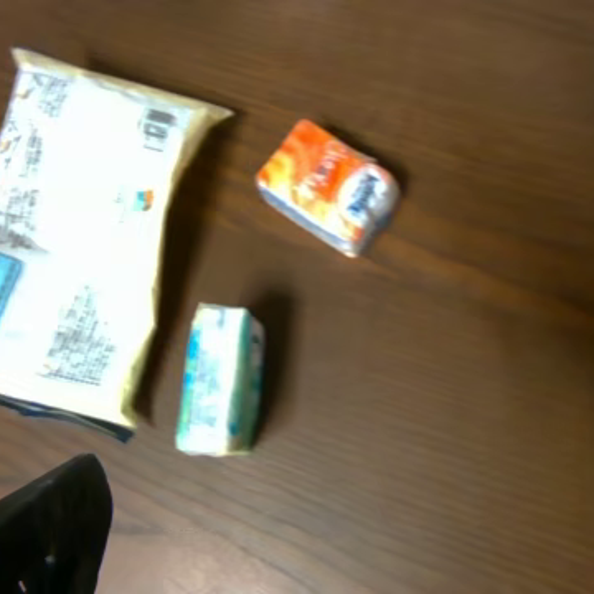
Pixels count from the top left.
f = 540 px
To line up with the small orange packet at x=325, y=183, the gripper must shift left.
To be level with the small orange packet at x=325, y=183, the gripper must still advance 0.23 metres.
